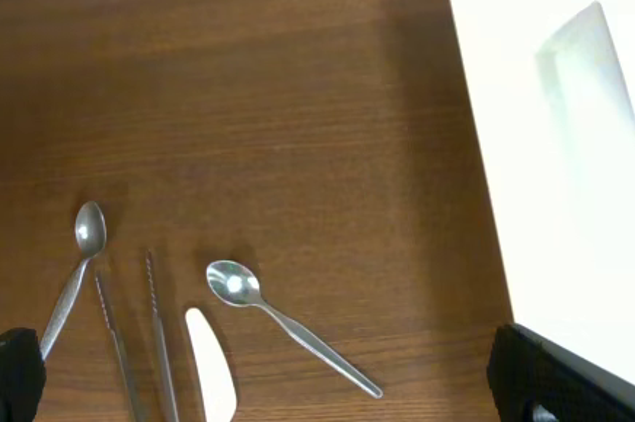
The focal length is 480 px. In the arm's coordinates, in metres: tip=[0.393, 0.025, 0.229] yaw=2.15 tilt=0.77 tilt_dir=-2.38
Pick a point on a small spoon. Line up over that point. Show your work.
Small spoon: at (290, 317)
Going straight down, the gripper lands at: (327, 336)
Offset right in the image ≈ -0.025 m
Offset up in the image ≈ 0.013 m
Image right, in the arm's axes = (cos(yaw), sin(yaw)) = (cos(2.15), sin(2.15)) = (-0.547, 0.837)
Image up, in the arm's axes = (-sin(yaw), cos(yaw)) = (-0.837, -0.547)
Move = offset right × image right + offset up × image up = -0.025 × (-0.547, 0.837) + 0.013 × (-0.837, -0.547) = (0.003, -0.028) m
Goal = tip + move = (0.393, 0.025) + (0.003, -0.028) = (0.396, -0.003) m
Length of the move = √(0.003² + (-0.028)²) = 0.028 m
Lined up before moving (within 0.02 m)? 0.028 ≥ 0.02, so no
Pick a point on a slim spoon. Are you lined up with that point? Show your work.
Slim spoon: at (80, 271)
Going straight down, the gripper lands at: (327, 336)
Offset right in the image ≈ -0.186 m
Offset up in the image ≈ 0.045 m
Image right, in the arm's axes = (cos(yaw), sin(yaw)) = (cos(2.15), sin(2.15)) = (-0.547, 0.837)
Image up, in the arm's axes = (-sin(yaw), cos(yaw)) = (-0.837, -0.547)
Move = offset right × image right + offset up × image up = -0.186 × (-0.547, 0.837) + 0.045 × (-0.837, -0.547) = (0.064, -0.180) m
Goal = tip + move = (0.393, 0.025) + (0.064, -0.180) = (0.457, -0.155) m
Length of the move = √(0.064² + (-0.180)²) = 0.191 m
Lined up (within 0.02 m)? 0.191 ≥ 0.02, so no
